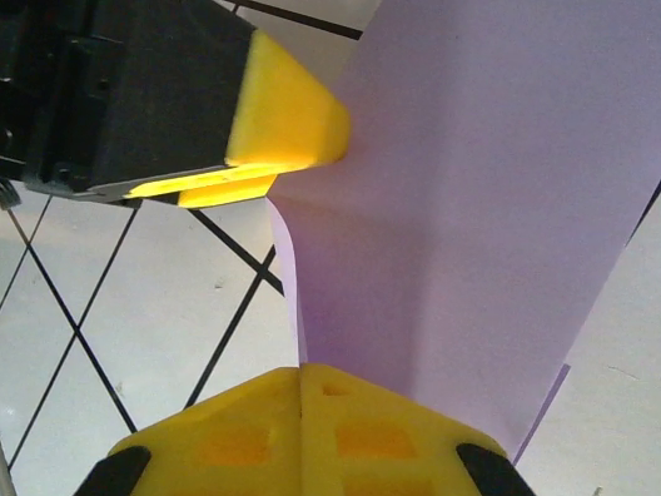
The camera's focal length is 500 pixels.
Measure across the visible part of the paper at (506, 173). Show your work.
True size ≈ 11.0 cm
Edge pixels: (338, 86), (628, 236)
Size in pixels = √((628 - 338)² + (236 - 86)²) = 326 px
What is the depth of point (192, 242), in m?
0.231
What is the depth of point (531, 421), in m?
0.127
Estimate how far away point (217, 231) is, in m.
0.222
